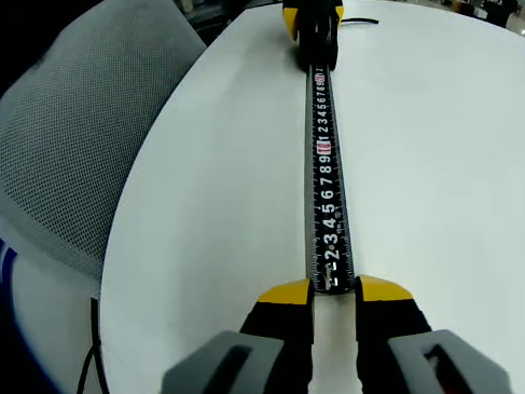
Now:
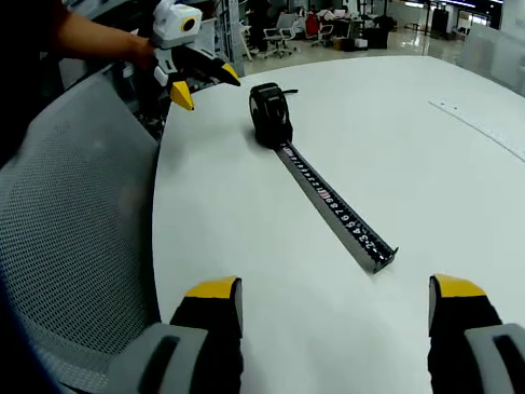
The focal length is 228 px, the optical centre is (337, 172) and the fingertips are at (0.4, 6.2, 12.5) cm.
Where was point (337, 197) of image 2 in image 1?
[338, 158]
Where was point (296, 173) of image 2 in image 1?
[309, 107]
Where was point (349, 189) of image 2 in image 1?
[369, 159]
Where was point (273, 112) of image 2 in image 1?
[313, 25]
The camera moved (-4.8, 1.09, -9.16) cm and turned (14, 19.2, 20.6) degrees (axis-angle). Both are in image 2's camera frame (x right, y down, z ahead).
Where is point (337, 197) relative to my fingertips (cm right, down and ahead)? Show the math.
In image 1: (338, 158)
Lens distortion: small
Without the rotation = (338, 158) rotated by (-14, -19.2, -20.6) degrees = (264, 229)
Parallax in x = 264 - 337 = -73 px
Pixels from centre = 264 - 337 = -73 px
Depth = (focal length · move right - pixels from centre · move ahead) / parallax = (228 · (-4.8) - (-73) · (-9.16)) / (-73) = (-1094.4 - 668.68) / (-73) = -1763.08 / (-73) = 24.2 cm
Right of the camera = (x - centre x) · depth / focal length = (337 - 337) · 24.2 / 228 = 0.0 cm
Down from the camera = (y - centre y) · depth / focal length = (197 - 172) · 24.2 / 228 = 2.7 cm
Offset = (right, down, depth) - fingertips = (0.0, 2.7, 24.2) - (0.4, 6.2, 12.5) = (-0.4, -3.5, 11.7) cm
Between the fingers? no
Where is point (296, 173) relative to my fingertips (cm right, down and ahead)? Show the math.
In image 1: (309, 107)
Lens distortion: small
Without the rotation = (309, 107) rotated by (-14, -19.2, -20.6) degrees = (215, 189)
Parallax in x = 215 - 296 = -81 px
Pixels from centre = 215 - 337 = -122 px
Depth = (focal length · move right - pixels from centre · move ahead) / parallax = (228 · (-4.8) - (-122) · (-9.16)) / (-81) = (-1094.4 - 1117.52) / (-81) = -2211.92 / (-81) = 27.3 cm
Right of the camera = (x - centre x) · depth / focal length = (296 - 337) · 27.3 / 228 = -4.9 cm
Down from the camera = (y - centre y) · depth / focal length = (173 - 172) · 27.3 / 228 = 0.1 cm
Offset = (right, down, depth) - fingertips = (-4.9, 0.1, 27.3) - (0.4, 6.2, 12.5) = (-5.3, -6.1, 14.8) cm
Between the fingers? no
